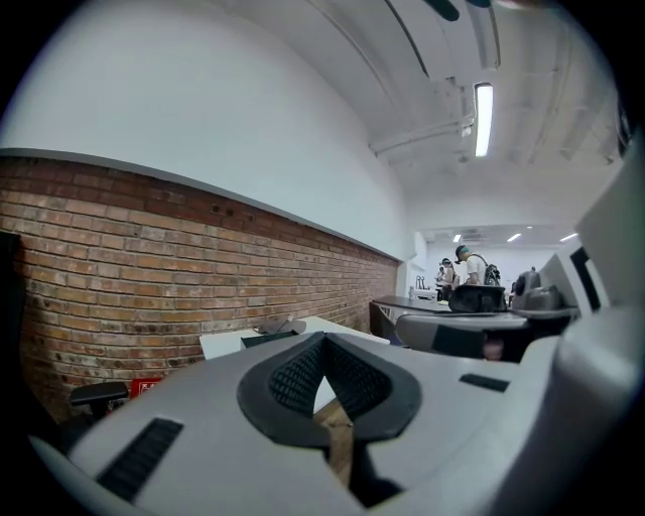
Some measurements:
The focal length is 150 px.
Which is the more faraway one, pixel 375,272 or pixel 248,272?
pixel 375,272
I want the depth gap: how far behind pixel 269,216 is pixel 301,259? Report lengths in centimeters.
20.0
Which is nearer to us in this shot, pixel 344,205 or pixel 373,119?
pixel 344,205
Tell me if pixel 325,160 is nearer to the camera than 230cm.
Yes.
